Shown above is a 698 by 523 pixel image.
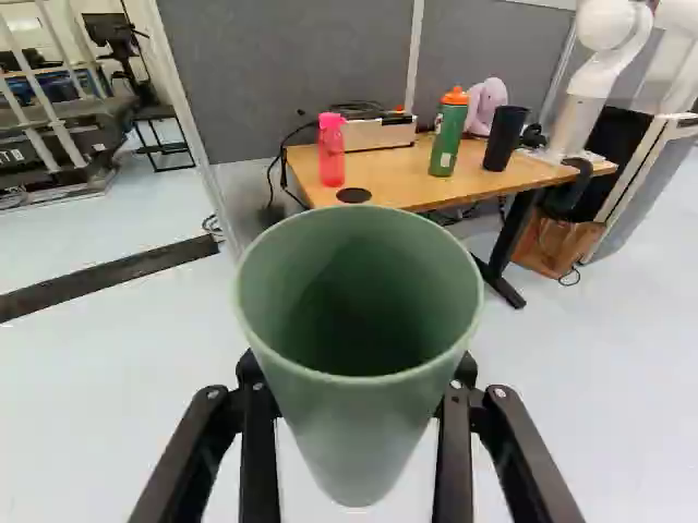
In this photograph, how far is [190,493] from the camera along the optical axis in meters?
0.09

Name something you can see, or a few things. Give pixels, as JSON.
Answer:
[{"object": "green cup", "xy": [354, 425]}]

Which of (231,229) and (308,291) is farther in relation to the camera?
(231,229)

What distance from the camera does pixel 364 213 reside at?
111 millimetres

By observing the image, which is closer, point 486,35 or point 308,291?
point 308,291

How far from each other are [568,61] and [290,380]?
77.54 inches

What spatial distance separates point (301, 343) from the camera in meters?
0.14

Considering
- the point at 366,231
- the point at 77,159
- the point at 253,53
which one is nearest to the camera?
the point at 366,231

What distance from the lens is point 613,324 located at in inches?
50.19

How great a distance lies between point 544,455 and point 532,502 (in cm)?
1.6

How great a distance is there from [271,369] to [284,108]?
1.15m

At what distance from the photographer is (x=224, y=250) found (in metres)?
1.69

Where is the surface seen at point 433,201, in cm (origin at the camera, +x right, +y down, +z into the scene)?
(19.2, -18.6, 67.1)

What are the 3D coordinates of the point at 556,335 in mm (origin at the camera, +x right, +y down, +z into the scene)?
(939, 296, 1224)

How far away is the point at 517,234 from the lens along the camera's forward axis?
4.171 ft

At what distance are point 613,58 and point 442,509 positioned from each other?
1.23 m

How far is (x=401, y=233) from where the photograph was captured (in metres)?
0.11

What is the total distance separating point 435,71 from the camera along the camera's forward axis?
1095 millimetres
